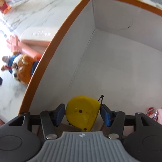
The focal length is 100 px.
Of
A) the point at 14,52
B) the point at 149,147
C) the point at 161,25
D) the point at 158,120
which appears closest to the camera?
the point at 149,147

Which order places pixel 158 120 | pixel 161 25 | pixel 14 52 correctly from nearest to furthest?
pixel 158 120
pixel 161 25
pixel 14 52

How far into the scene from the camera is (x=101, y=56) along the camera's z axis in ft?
0.77

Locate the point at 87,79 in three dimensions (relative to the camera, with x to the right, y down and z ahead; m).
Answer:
(0.015, -0.004, 0.226)

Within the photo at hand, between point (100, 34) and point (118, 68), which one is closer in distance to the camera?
point (118, 68)

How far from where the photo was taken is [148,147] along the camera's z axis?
0.133 feet

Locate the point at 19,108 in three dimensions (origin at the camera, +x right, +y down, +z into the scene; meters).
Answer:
(-0.164, 0.072, 0.236)

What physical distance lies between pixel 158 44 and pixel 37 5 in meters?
0.51

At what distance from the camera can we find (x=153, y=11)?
131mm

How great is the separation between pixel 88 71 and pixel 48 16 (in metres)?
0.27

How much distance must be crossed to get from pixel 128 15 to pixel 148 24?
0.156 feet

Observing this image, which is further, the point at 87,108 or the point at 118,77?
the point at 118,77

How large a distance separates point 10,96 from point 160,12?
0.42 m

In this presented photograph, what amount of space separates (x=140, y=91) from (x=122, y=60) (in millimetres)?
82

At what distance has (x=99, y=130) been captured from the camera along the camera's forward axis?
7.22 inches

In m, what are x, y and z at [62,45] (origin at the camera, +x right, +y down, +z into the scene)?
(-0.028, -0.053, 0.149)

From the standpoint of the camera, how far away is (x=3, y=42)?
0.33 metres

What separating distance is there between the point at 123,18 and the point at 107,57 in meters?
0.10

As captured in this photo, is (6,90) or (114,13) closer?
(114,13)

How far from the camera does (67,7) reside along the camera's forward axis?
0.32 meters

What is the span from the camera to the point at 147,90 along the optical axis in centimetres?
19.6

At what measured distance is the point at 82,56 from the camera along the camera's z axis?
9.58 inches

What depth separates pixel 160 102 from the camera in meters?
0.18
